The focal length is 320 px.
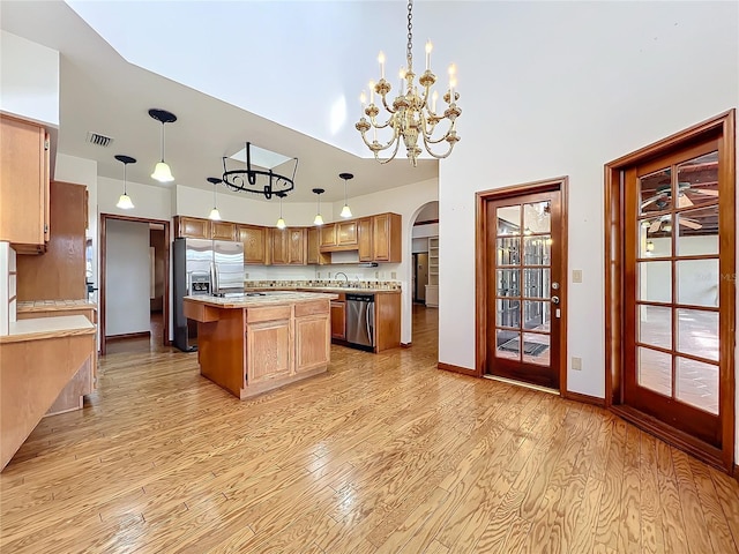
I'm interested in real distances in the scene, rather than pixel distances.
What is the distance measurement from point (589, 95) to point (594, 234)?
1.19 meters

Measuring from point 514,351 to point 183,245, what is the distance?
4805mm

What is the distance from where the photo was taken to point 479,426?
95.2 inches

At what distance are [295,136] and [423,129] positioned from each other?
5.56ft

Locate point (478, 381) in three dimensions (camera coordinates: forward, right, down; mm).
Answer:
(3426, 1172, 1123)

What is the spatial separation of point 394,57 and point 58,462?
461 cm

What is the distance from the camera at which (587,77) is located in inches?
108

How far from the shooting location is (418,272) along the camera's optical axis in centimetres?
1154

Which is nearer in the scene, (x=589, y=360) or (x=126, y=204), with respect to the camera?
(x=589, y=360)

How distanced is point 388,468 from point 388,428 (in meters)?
0.48

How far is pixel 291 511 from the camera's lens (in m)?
1.56

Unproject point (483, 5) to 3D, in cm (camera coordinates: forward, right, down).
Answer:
(319, 114, -272)

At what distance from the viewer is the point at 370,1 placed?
10.8 feet

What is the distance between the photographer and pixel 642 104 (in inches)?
94.1

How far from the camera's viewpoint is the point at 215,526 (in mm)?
1463

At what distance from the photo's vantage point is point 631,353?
2637 mm

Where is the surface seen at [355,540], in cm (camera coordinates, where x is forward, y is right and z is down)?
(139, -6, 115)

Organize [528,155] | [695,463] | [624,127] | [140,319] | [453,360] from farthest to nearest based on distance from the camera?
1. [140,319]
2. [453,360]
3. [528,155]
4. [624,127]
5. [695,463]

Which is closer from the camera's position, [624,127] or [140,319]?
[624,127]

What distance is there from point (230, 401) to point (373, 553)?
203cm

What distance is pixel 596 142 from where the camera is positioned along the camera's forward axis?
274 centimetres

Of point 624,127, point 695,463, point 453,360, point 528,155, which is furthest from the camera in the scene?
point 453,360

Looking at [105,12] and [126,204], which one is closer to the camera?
[105,12]
